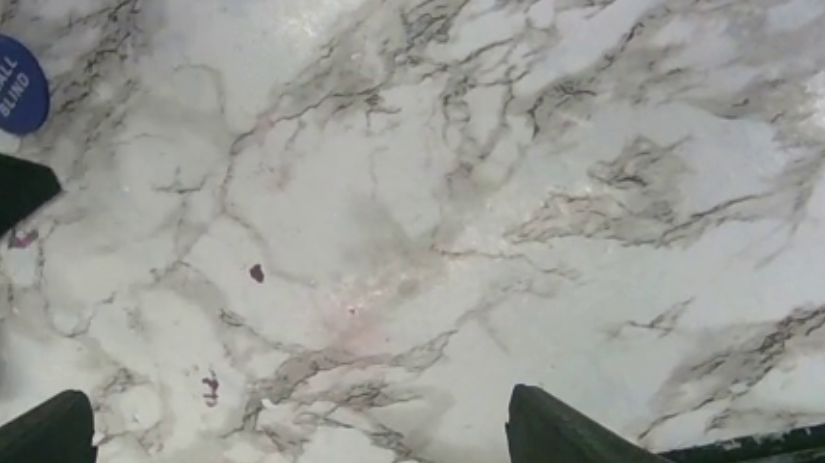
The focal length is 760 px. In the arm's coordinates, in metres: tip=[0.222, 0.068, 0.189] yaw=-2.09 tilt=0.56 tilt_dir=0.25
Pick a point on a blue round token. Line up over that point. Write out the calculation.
Blue round token: pixel (8, 85)
Where the gripper would land: (501, 159)
Gap right in the picture ≈ -0.239 m
Gap up in the picture ≈ 0.018 m
Picture right, in the arm's axes = (cos(yaw), sin(yaw)) = (cos(-2.09), sin(-2.09)) = (-0.496, -0.868)
Picture up, in the arm's axes = (-sin(yaw), cos(yaw)) = (0.868, -0.496)
Move = gap right * picture right + gap up * picture up = -0.239 * (-0.496, -0.868) + 0.018 * (0.868, -0.496) = (0.134, 0.199) m
New position = tip + move = (0.222, 0.068) + (0.134, 0.199) = (0.356, 0.267) m
Distance to move = sqrt(0.134^2 + 0.199^2) = 0.240 m
Lined up already (within 0.02 m)? 0.240 >= 0.02, so no
